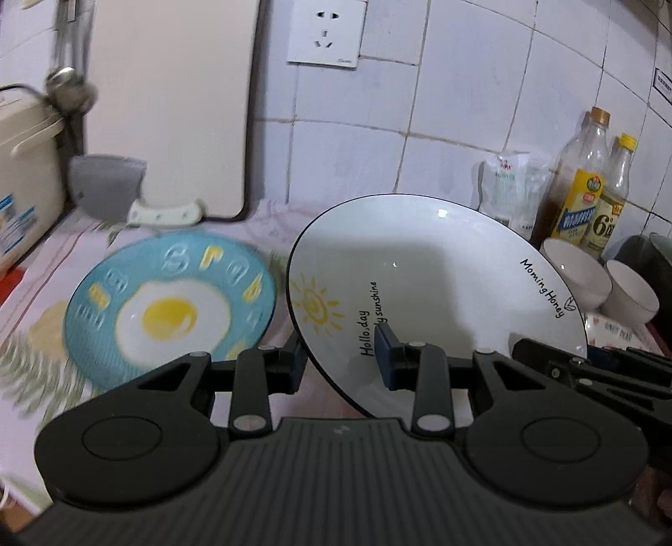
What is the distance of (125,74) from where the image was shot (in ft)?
0.95

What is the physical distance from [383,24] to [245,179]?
0.871 ft

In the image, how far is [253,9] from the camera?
0.873 ft

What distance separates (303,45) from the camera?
1.030 ft

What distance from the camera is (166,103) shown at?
0.32m

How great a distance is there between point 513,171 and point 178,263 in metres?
0.44

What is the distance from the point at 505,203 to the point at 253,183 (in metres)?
0.36

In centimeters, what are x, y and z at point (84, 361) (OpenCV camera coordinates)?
(-19.4, 7.8, 17.3)

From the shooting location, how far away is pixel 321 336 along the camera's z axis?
143 mm

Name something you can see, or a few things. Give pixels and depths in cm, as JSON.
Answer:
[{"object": "cutting board", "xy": [167, 105], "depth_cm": 31.7}, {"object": "wall socket", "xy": [325, 31], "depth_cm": 30.3}, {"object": "cleaver", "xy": [109, 189], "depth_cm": 35.0}]

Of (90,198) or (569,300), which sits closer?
(569,300)

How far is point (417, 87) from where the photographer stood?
349mm

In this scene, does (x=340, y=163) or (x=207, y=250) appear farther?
(x=340, y=163)

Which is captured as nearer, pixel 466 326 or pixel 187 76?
pixel 466 326

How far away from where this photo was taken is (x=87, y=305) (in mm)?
220

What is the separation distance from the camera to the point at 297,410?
0.20 m

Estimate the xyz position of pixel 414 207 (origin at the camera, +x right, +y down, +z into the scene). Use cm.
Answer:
(5.9, -4.0, 23.3)

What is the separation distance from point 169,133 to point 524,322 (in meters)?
0.42
